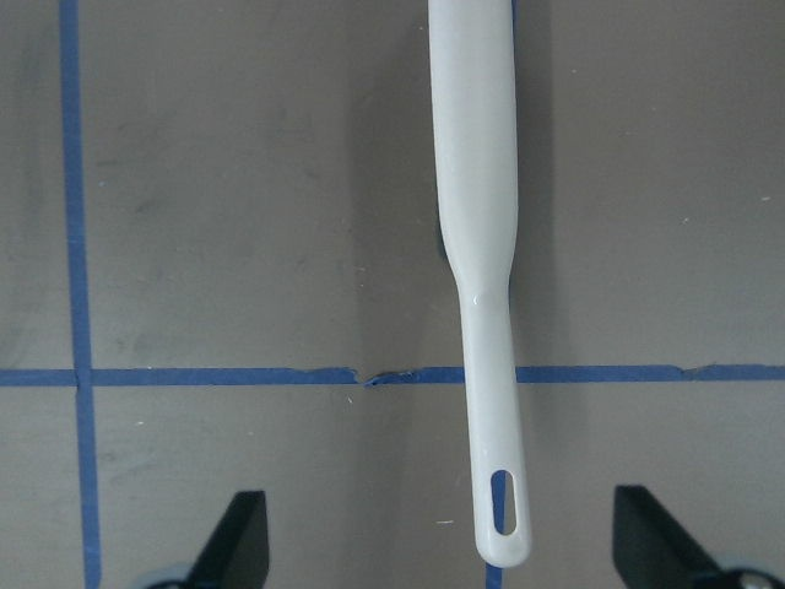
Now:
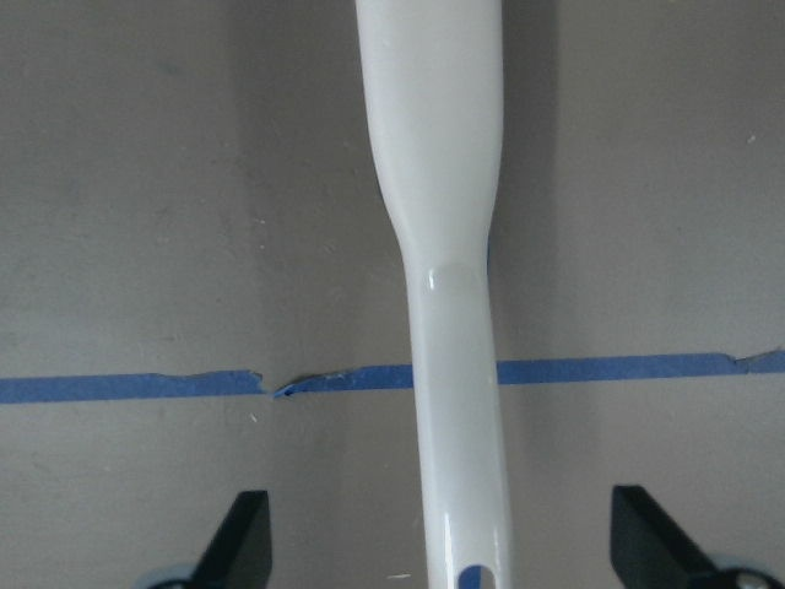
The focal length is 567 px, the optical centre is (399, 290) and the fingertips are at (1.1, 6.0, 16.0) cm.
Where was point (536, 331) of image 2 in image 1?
[542, 347]
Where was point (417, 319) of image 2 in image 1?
[467, 331]
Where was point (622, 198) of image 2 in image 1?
[598, 257]
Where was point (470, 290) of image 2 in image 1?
[500, 315]
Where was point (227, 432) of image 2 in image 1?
[331, 410]
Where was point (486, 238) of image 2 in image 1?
[507, 282]
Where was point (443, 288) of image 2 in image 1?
[484, 310]
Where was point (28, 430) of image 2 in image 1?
[201, 404]
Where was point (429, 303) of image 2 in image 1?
[476, 318]
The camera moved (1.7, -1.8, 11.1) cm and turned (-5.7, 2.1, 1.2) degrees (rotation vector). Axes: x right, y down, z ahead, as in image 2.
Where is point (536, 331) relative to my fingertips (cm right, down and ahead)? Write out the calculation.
Same point in image 1: (542, 347)
Lens distortion: small
Without the rotation = (542, 347) rotated by (5.7, -2.1, -1.2) degrees = (520, 287)
Parallax in y = 287 − 331 = -44 px
Pixels from centre = 287 − 290 = -3 px
Depth = (focal length × move down − pixels from centre × move ahead) ÷ parallax = (567 × (-1.8) − (-3) × 11.1) ÷ (-44) = (-1020.6 − (-33.3)) ÷ (-44) = -987.3 ÷ (-44) = 22.4 cm
Right of the camera = (x − centre x) × depth ÷ focal length = (536 − 399) × 22.4 ÷ 567 = 5.4 cm
Down from the camera = (y − centre y) × depth ÷ focal length = (331 − 290) × 22.4 ÷ 567 = 1.6 cm
Offset = (right, down, depth) − fingertips = (5.4, 1.6, 22.4) − (1.1, 6.0, 16.0) = (4.3, -4.4, 6.4) cm
Between the fingers? no
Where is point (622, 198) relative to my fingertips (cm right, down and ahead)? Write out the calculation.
Same point in image 1: (598, 257)
Lens distortion: small
Without the rotation = (598, 257) rotated by (5.7, -2.1, -1.2) degrees = (576, 197)
Parallax in x = 576 − 622 = -46 px
Pixels from centre = 576 − 399 = 177 px
Depth = (focal length × move right − pixels from centre × move ahead) ÷ parallax = (567 × 1.7 − 177 × 11.1) ÷ (-46) = (963.9 − 1964.7) ÷ (-46) = -1000.8 ÷ (-46) = 21.8 cm
Right of the camera = (x − centre x) × depth ÷ focal length = (622 − 399) × 21.8 ÷ 567 = 8.6 cm
Down from the camera = (y − centre y) × depth ÷ focal length = (198 − 290) × 21.8 ÷ 567 = -3.5 cm
Offset = (right, down, depth) − fingertips = (8.6, -3.5, 21.8) − (1.1, 6.0, 16.0) = (7.5, -9.5, 5.8) cm
Between the fingers? no
